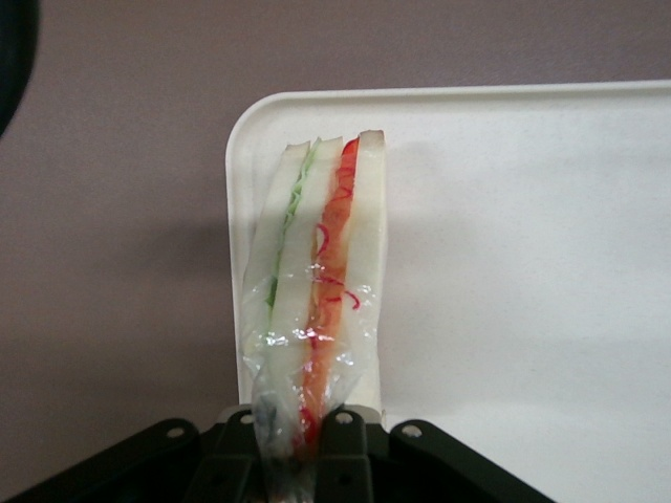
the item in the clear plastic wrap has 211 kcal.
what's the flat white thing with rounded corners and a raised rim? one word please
tray
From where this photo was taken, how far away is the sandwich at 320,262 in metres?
Looks like 0.136 m.
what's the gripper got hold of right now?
a wrapped sandwich
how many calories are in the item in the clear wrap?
it has 211 kcal.
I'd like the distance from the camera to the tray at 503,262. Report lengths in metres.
It's about 0.208 m away.
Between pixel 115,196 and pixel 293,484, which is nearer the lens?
Closer: pixel 293,484
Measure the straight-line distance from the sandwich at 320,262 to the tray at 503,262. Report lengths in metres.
They're about 0.115 m apart.
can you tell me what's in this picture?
a black gripper is holding a sandwich in clear plastic wrap over a white tray on a brownish surface.
